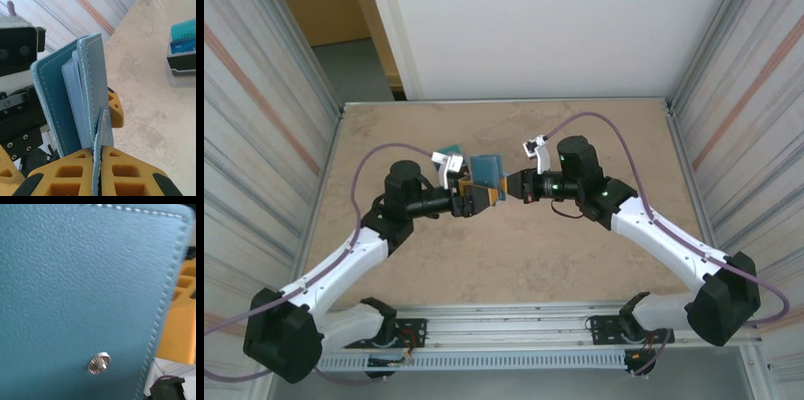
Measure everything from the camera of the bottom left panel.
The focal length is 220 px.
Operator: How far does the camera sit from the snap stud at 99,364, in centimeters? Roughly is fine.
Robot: 7
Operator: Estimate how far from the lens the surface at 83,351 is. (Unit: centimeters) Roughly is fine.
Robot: 7
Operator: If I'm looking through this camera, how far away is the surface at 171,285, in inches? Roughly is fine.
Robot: 3
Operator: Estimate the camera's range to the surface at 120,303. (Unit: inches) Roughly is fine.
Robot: 3
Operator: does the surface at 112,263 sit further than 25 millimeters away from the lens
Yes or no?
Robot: yes
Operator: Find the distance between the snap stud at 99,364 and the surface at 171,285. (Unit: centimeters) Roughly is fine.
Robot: 3
